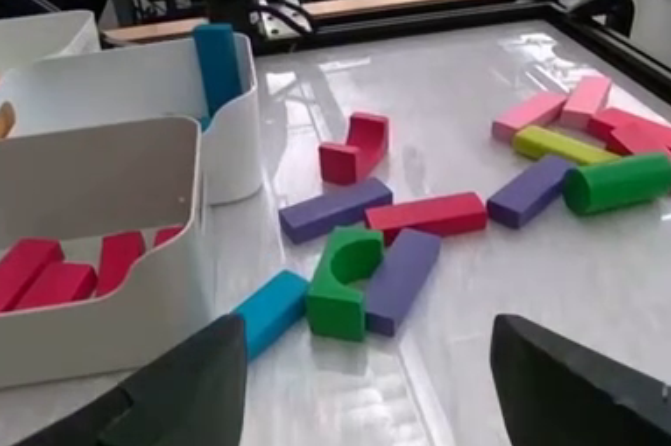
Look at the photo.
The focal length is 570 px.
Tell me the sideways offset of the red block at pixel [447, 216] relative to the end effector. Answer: Around 7.3 centimeters right.
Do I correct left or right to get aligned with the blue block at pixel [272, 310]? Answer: For the blue block at pixel [272, 310], it's left.
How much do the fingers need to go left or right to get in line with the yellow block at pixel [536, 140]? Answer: Maybe 15.5 centimeters right.
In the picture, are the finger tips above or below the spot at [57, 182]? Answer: The finger tips appear below the spot at [57, 182] in the picture.
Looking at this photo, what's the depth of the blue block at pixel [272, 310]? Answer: Roughly 31.0 centimeters from the viewpoint.
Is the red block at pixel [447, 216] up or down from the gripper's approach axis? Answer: It's down in the gripper's frame.
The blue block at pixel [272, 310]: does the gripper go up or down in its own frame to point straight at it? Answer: The gripper should go down.
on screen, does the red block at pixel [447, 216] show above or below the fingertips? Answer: In the picture, the red block at pixel [447, 216] is above the fingertips.
